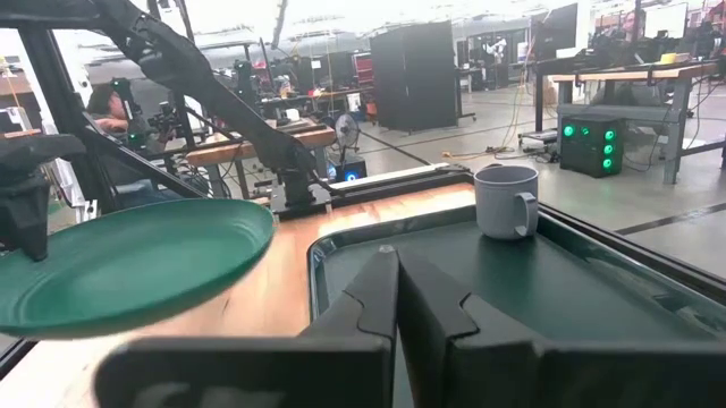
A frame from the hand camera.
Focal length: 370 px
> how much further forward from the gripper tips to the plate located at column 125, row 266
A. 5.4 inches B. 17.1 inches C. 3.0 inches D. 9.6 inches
D. 9.6 inches
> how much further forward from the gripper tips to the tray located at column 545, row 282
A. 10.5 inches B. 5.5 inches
A. 10.5 inches
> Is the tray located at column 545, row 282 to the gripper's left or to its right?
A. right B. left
A. right
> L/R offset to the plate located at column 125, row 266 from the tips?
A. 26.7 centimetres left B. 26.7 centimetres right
A. 26.7 centimetres left
